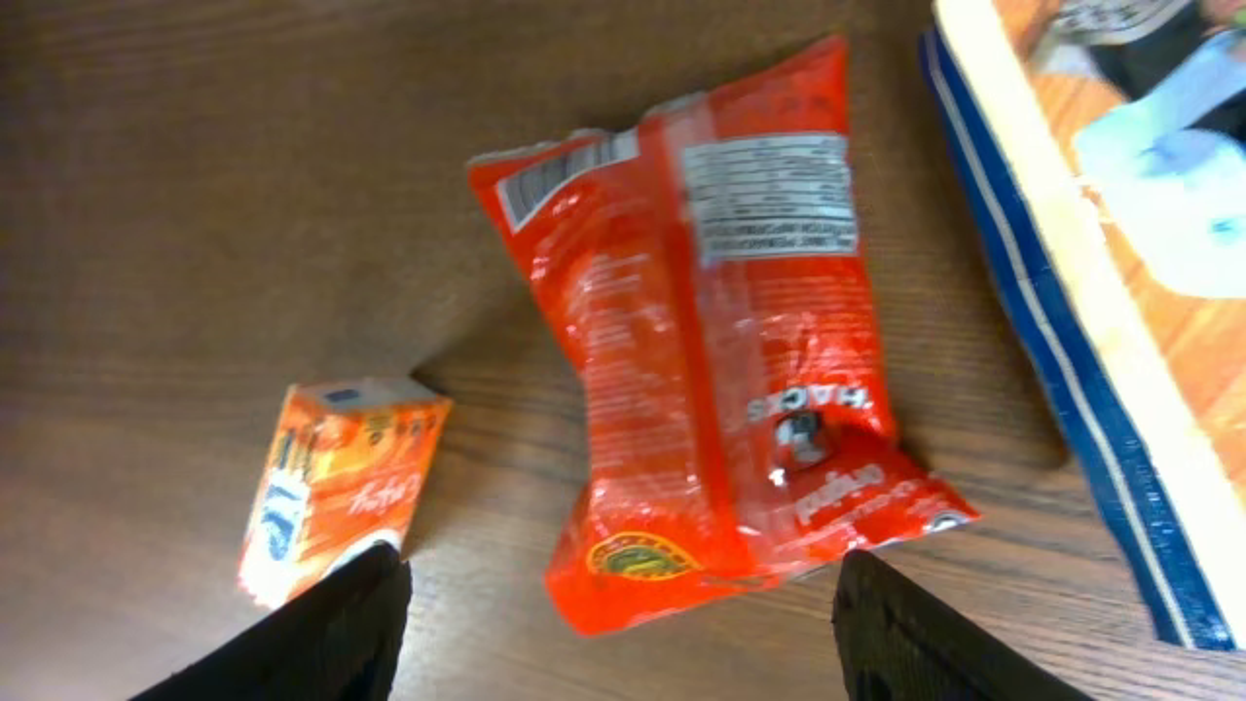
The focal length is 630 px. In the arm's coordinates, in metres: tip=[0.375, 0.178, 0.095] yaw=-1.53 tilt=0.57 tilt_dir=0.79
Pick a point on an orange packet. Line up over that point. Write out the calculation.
Orange packet: pixel (353, 448)
Where the gripper would land: (710, 497)
Gap right in the image: about -0.115 m
Gap up in the image: about 0.001 m
Image right, in the arm's axes = (cos(yaw), sin(yaw)) = (cos(-1.53), sin(-1.53)) = (0.041, -0.999)
Image up, in the arm's axes = (-sin(yaw), cos(yaw)) = (0.999, 0.041)
Move = gap right * image right + gap up * image up = -0.115 * (0.041, -0.999) + 0.001 * (0.999, 0.041) = (-0.004, 0.115) m
Goal = tip + move = (0.375, 0.178) + (-0.004, 0.115) = (0.371, 0.293) m
Distance to move = sqrt((-0.004)^2 + 0.115^2) = 0.115 m
Already lined up (within 0.02 m)? 0.115 >= 0.02, so no
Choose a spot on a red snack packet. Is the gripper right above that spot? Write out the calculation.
Red snack packet: pixel (676, 222)
Where the gripper would land: (710, 497)
Gap right in the image: about -0.010 m
Gap up in the image: about 0.063 m
Image right, in the arm's axes = (cos(yaw), sin(yaw)) = (cos(-1.53), sin(-1.53)) = (0.041, -0.999)
Image up, in the arm's axes = (-sin(yaw), cos(yaw)) = (0.999, 0.041)
Move = gap right * image right + gap up * image up = -0.010 * (0.041, -0.999) + 0.063 * (0.999, 0.041) = (0.063, 0.013) m
Goal = tip + move = (0.375, 0.178) + (0.063, 0.013) = (0.438, 0.191) m
Distance to move = sqrt(0.063^2 + 0.013^2) = 0.064 m
Lined up (within 0.02 m)? 0.064 >= 0.02, so no
